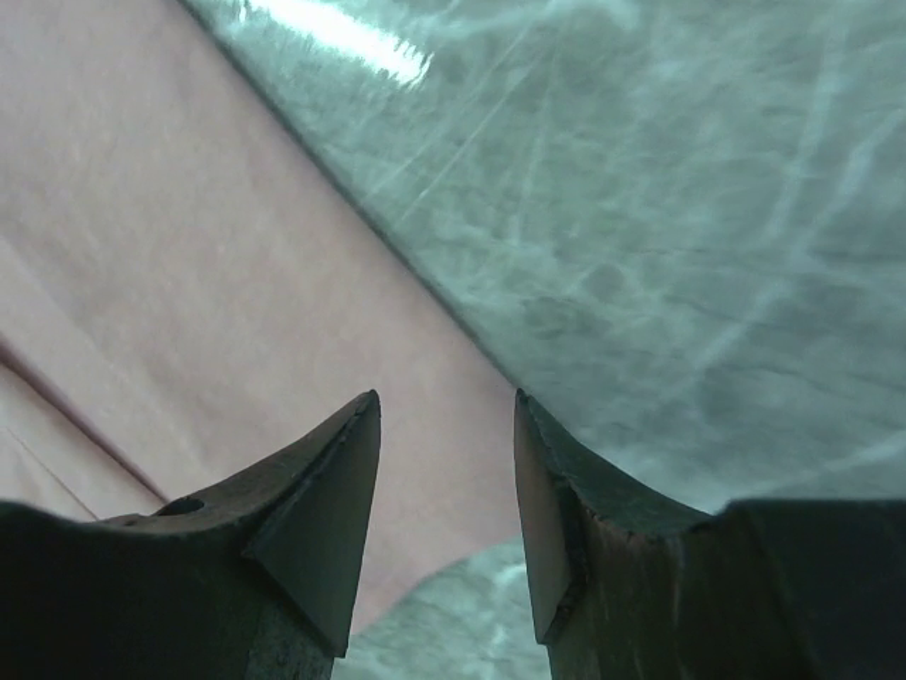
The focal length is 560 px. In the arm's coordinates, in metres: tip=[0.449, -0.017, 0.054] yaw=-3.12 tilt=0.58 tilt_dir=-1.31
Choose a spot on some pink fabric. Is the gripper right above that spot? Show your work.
Pink fabric: pixel (200, 301)
Going straight down, the gripper lands at: (469, 354)
Error right in the picture ≈ -0.096 m
Error up in the picture ≈ 0.016 m
Picture right, in the arm's axes = (cos(yaw), sin(yaw)) = (cos(-3.12), sin(-3.12)) = (-1.000, -0.022)
Picture up, in the arm's axes = (-sin(yaw), cos(yaw)) = (0.022, -1.000)
Move = error right × picture right + error up × picture up = -0.096 × (-1.000, -0.022) + 0.016 × (0.022, -1.000) = (0.096, -0.014) m
Target = tip + move = (0.449, -0.017) + (0.096, -0.014) = (0.545, -0.031) m
Length of the move = √(0.096² + (-0.014)²) = 0.097 m
Lined up (within 0.02 m)? 0.097 ≥ 0.02, so no
